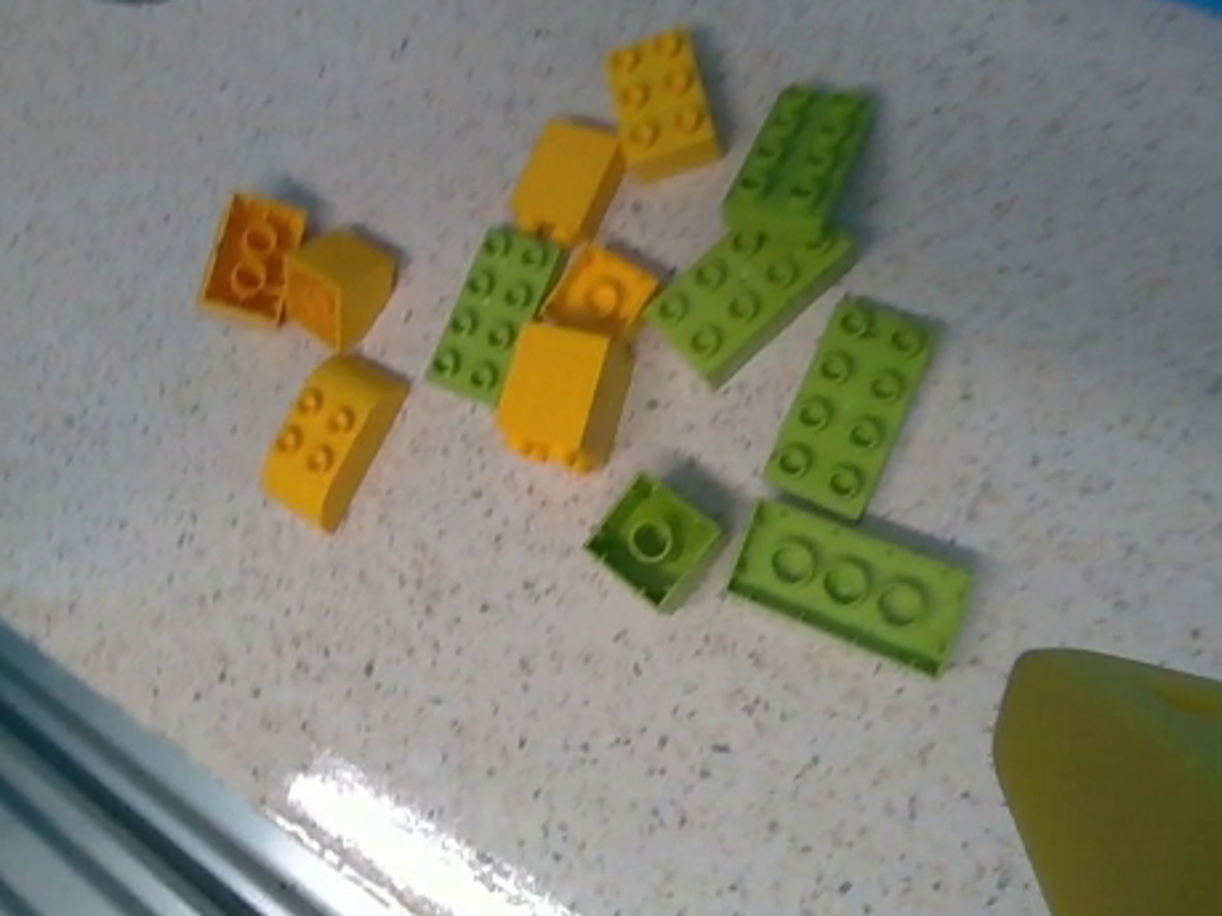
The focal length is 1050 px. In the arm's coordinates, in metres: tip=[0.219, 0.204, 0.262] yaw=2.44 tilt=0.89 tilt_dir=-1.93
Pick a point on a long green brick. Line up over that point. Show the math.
Long green brick: pixel (861, 587)
Spot straight below the gripper: (810, 708)
Error right in the image ≈ 0.019 m
Error up in the image ≈ 0.033 m
Image right, in the arm's axes = (cos(yaw), sin(yaw)) = (cos(2.44), sin(2.44)) = (-0.764, 0.645)
Image up, in the arm's axes = (-sin(yaw), cos(yaw)) = (-0.645, -0.764)
Move = error right × image right + error up × image up = 0.019 × (-0.764, 0.645) + 0.033 × (-0.645, -0.764) = (-0.036, -0.013) m
Goal = tip + move = (0.219, 0.204) + (-0.036, -0.013) = (0.183, 0.191) m
Length of the move = √((-0.036)² + (-0.013)²) = 0.038 m
Lined up before moving (within 0.02 m)? 0.038 ≥ 0.02, so no
